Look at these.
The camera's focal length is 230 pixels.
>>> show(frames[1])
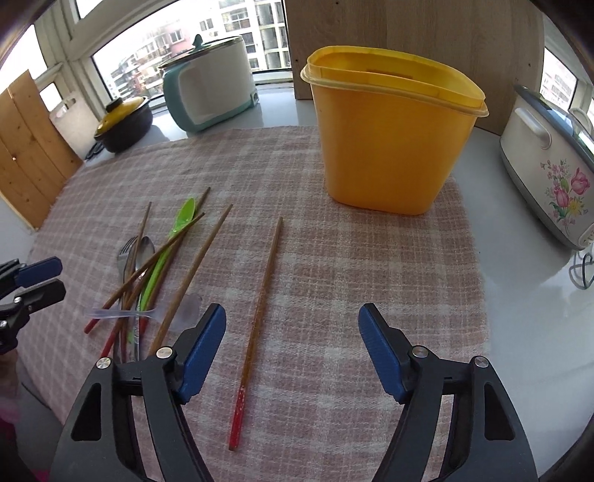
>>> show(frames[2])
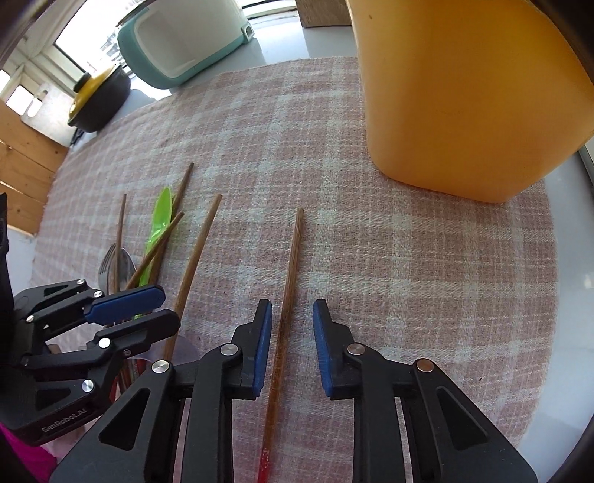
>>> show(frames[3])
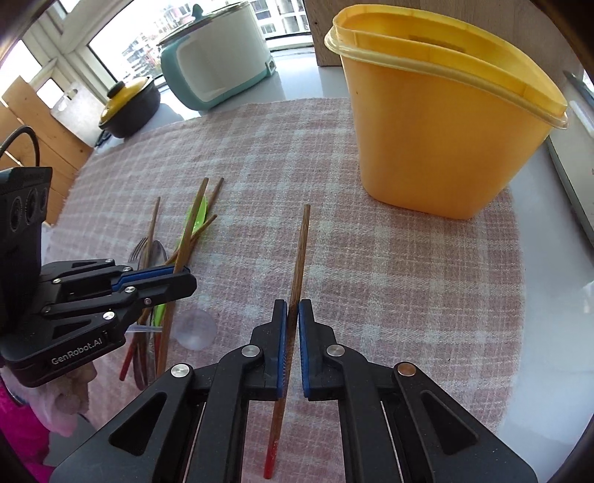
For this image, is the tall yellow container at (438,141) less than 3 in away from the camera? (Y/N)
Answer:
N.
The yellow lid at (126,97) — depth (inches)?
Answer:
Roughly 11.7 in from the viewpoint.
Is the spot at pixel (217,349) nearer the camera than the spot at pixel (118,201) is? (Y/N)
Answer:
Y.
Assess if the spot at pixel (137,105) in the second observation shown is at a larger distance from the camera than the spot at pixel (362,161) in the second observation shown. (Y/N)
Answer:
Y.
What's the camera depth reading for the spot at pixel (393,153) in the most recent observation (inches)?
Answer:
Approximately 4.7 in.
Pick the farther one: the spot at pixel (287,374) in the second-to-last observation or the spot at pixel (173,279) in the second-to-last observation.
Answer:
The spot at pixel (173,279) in the second-to-last observation, I'd say.
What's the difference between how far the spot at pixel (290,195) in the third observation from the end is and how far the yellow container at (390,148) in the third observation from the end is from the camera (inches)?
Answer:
It's 3.9 in farther away.
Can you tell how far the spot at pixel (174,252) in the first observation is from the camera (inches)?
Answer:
Roughly 8.8 in from the viewpoint.
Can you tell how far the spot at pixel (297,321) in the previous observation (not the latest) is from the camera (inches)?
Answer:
That's 5.0 in.
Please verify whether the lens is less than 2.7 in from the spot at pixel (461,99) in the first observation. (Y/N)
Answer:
N.
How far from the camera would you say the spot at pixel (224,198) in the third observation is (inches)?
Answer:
It's about 8.8 in away.
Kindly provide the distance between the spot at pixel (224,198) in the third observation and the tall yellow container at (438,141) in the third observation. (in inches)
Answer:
I'd say 7.7 in.
